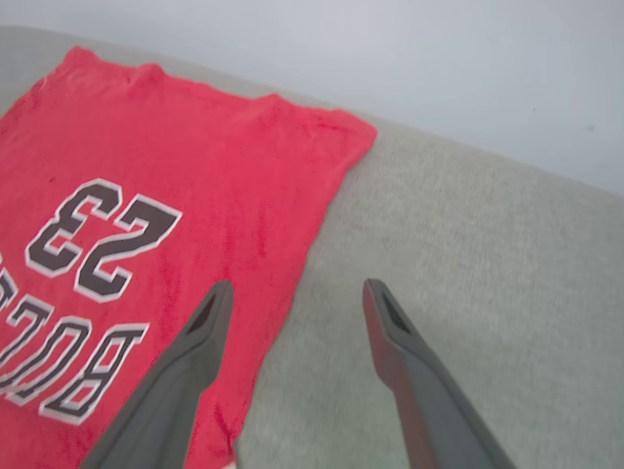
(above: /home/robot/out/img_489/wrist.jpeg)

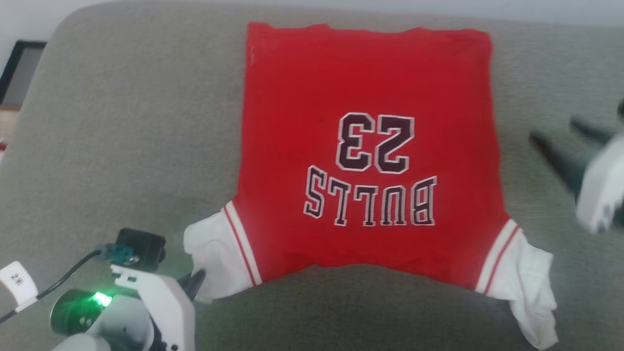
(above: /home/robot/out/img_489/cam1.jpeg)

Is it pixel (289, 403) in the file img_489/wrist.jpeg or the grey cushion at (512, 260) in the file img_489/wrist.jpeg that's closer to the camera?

pixel (289, 403) in the file img_489/wrist.jpeg

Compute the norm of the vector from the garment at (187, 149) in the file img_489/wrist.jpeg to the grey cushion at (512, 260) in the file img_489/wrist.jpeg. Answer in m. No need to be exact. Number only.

0.27

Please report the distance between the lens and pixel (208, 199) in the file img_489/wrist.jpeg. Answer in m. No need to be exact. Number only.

0.25

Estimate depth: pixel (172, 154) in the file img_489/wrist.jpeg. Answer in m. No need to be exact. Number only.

0.27

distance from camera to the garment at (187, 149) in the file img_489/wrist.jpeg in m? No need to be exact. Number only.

0.27

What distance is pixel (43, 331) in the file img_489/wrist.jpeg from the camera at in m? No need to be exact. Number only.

0.19

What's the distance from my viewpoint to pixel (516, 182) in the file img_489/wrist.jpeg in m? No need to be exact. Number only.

0.28

